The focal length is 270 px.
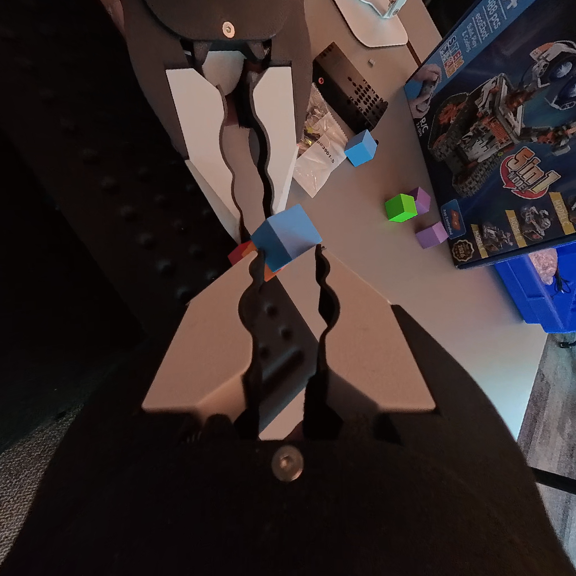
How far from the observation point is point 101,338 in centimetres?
27.4

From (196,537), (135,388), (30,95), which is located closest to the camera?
(196,537)

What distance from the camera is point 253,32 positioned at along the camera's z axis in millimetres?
130

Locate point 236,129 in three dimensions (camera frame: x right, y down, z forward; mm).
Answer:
(-50, -154, 254)

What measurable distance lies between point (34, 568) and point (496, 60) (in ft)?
1.660

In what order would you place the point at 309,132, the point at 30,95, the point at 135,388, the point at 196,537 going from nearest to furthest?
the point at 196,537 → the point at 135,388 → the point at 30,95 → the point at 309,132

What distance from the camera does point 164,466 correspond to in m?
0.050

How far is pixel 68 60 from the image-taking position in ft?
0.579

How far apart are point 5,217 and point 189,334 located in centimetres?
26.6

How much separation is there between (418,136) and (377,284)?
11.19 inches

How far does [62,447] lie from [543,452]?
8.309 ft

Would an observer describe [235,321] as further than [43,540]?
Yes

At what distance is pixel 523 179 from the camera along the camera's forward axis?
301 mm

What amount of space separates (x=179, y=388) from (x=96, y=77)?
233 millimetres

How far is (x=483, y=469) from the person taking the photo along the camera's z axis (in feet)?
0.176

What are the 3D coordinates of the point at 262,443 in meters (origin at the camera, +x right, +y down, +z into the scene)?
(-0.005, 0.030, 0.054)

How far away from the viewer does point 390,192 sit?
0.353 metres

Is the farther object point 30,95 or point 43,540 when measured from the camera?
point 30,95

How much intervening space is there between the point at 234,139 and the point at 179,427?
0.850 feet

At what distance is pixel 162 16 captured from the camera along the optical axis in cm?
11.5

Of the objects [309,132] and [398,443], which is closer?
[398,443]

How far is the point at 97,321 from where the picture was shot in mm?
268

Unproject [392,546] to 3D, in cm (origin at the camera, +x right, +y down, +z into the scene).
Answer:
(1.6, 3.8, 4.2)
